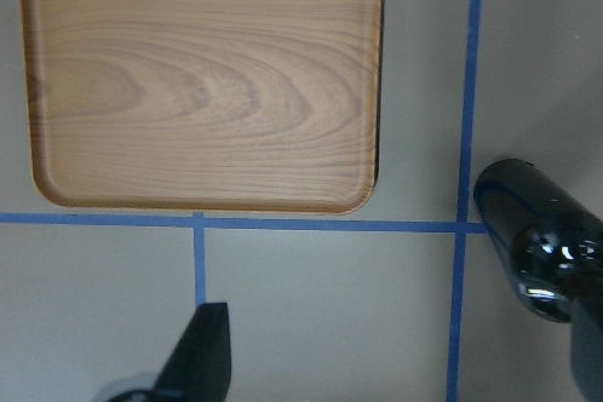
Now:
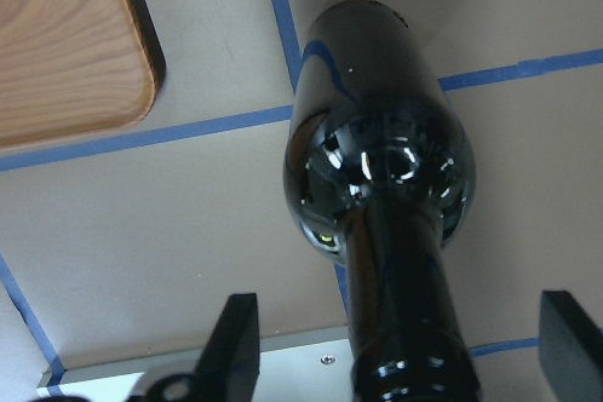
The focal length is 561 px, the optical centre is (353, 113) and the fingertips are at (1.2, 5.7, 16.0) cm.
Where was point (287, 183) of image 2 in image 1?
[508, 261]
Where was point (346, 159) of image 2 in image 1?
[555, 248]
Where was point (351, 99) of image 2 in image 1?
[548, 217]
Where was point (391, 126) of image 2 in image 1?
[581, 233]
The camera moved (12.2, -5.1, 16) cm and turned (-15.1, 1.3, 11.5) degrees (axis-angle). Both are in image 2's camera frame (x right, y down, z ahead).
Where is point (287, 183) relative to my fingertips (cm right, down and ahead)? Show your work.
Match in image 1: (508, 261)
Lens distortion: small
Without the rotation = (508, 261) rotated by (15.1, -1.3, -11.5) degrees = (501, 79)
Disparity in x = 501 - 287 = 214 px
Pixels from centre = 501 - 353 = 148 px
Depth = (focal length × move right - pixels from centre × move ahead) / disparity = (561 × 12.2 - 148 × 16) / 214 = (6844.2 - 2368) / 214 = 4476.2 / 214 = 20.9 cm
Right of the camera = (x - centre x) × depth / focal length = (287 - 353) × 20.9 / 561 = -2.5 cm
Down from the camera = (y - centre y) × depth / focal length = (183 - 113) × 20.9 / 561 = 2.6 cm
From the fingertips = (right, down, depth) - fingertips = (-2.5, 2.6, 20.9) - (1.2, 5.7, 16.0) = (-3.7, -3.1, 4.9) cm
If I closed now, would that point be between the fingertips? no
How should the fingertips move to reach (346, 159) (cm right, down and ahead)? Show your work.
Match in image 1: (555, 248)
Lens distortion: small
Without the rotation = (555, 248) rotated by (15.1, -1.3, -11.5) degrees = (545, 58)
Disparity in x = 545 - 346 = 199 px
Pixels from centre = 545 - 353 = 192 px
Depth = (focal length × move right - pixels from centre × move ahead) / disparity = (561 × 12.2 - 192 × 16) / 199 = (6844.2 - 3072) / 199 = 3772.2 / 199 = 19.0 cm
Right of the camera = (x - centre x) × depth / focal length = (346 - 353) × 19.0 / 561 = -0.2 cm
Down from the camera = (y - centre y) × depth / focal length = (159 - 113) × 19.0 / 561 = 1.6 cm
From the fingertips = (right, down, depth) - fingertips = (-0.2, 1.6, 19.0) - (1.2, 5.7, 16.0) = (-1.4, -4.1, 3.0) cm
If I closed now, would that point be between the fingertips? no
